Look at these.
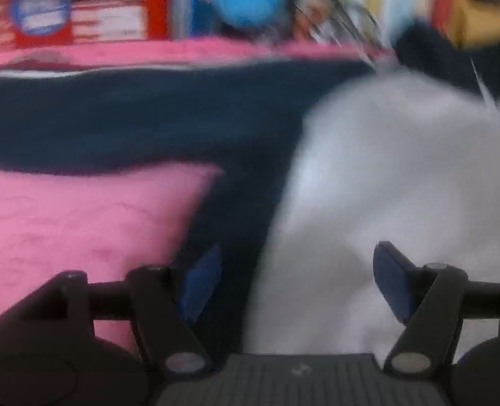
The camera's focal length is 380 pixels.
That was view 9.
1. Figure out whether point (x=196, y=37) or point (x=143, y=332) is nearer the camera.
point (x=143, y=332)
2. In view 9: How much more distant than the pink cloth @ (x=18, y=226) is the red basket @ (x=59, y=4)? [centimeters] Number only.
20.5
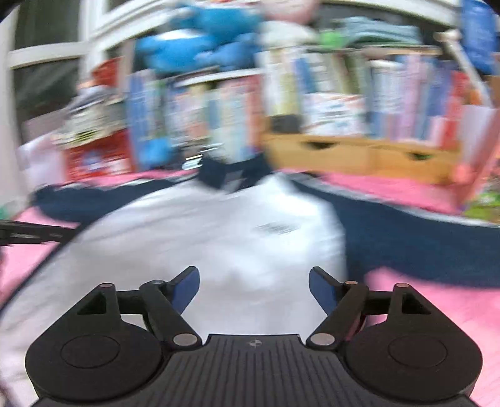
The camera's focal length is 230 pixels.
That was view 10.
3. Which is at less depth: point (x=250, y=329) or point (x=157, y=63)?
point (x=250, y=329)
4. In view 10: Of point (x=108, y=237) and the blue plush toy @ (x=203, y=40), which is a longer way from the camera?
blue plush toy @ (x=203, y=40)
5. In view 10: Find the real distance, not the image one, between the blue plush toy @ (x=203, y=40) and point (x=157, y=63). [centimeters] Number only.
13.1
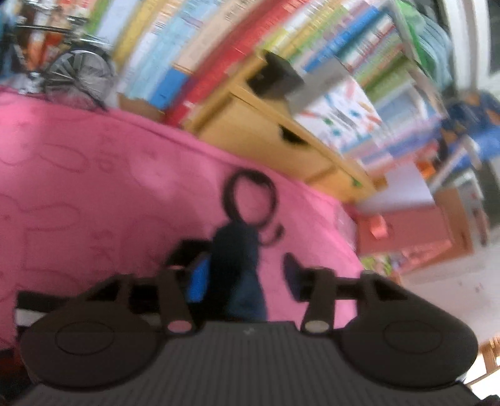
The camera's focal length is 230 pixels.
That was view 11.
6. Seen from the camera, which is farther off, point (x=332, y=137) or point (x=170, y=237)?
point (x=332, y=137)
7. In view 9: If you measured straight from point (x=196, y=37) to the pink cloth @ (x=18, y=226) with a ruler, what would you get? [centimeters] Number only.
33.4
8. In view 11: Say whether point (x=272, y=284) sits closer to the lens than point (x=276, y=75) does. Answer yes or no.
No.
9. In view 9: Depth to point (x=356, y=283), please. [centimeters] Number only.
15.9
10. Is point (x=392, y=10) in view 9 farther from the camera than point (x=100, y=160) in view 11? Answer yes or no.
Yes.
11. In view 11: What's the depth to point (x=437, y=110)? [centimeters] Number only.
32.7
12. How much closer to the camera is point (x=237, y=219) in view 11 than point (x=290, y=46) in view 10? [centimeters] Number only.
20.5
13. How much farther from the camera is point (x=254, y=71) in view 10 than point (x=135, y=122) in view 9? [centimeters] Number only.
19.2
